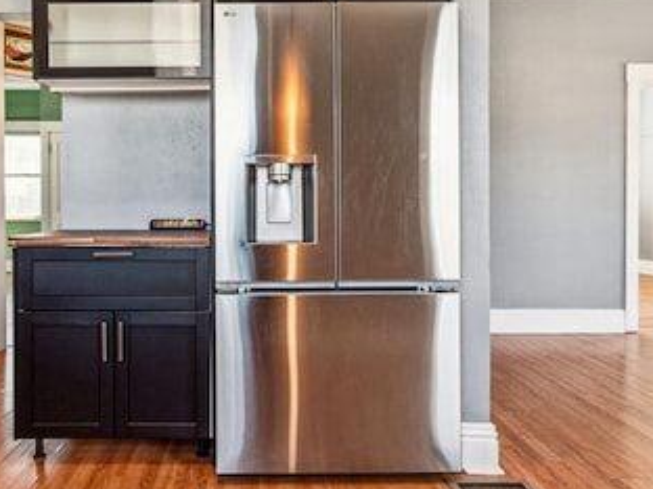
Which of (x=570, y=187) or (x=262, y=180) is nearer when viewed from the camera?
(x=262, y=180)

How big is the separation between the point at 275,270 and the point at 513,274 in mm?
3544

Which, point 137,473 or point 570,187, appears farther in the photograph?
point 570,187

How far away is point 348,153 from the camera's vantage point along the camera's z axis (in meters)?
2.71

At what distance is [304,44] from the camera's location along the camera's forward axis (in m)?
2.67

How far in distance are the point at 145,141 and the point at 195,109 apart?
0.30 metres

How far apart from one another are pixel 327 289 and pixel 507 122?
3593 millimetres

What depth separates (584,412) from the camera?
12.3ft

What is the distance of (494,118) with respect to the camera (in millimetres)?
5782

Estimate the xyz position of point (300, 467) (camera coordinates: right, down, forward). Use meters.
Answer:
(-0.11, 0.84, 2.74)

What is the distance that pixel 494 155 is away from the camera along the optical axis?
5.81 meters

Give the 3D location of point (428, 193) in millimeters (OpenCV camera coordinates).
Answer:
(377, -197, 2752)

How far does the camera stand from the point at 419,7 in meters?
2.71

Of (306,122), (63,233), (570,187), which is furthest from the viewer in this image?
(570,187)

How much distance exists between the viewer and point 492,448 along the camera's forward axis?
292 centimetres

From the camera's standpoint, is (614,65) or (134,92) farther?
(614,65)

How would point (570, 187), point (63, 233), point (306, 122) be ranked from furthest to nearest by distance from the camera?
1. point (570, 187)
2. point (63, 233)
3. point (306, 122)

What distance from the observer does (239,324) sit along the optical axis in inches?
106

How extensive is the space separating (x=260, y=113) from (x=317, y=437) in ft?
4.09

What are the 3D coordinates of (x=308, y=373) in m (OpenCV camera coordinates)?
(-0.07, 0.49, 2.73)

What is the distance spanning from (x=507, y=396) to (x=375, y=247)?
1713mm

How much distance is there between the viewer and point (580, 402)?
3.93 m

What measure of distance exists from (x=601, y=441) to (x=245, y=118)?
213 centimetres
